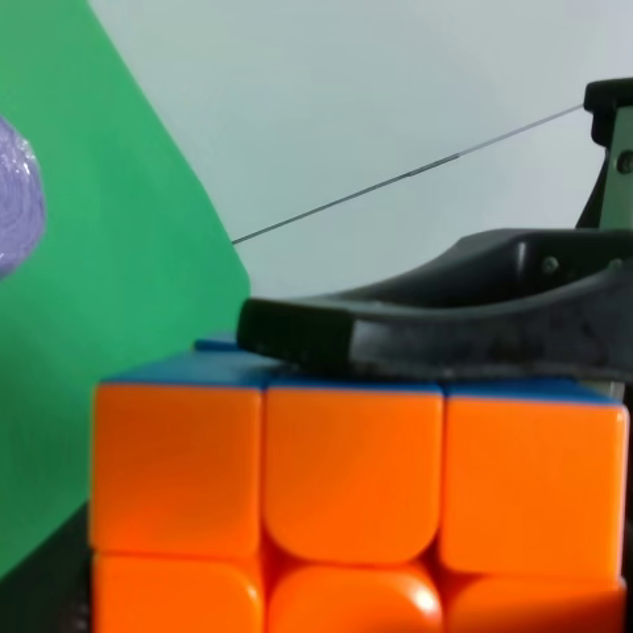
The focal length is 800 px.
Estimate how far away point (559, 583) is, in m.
0.077
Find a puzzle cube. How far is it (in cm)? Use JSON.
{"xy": [350, 507], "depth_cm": 7.7}
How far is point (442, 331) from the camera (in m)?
0.087
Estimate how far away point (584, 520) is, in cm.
7.7
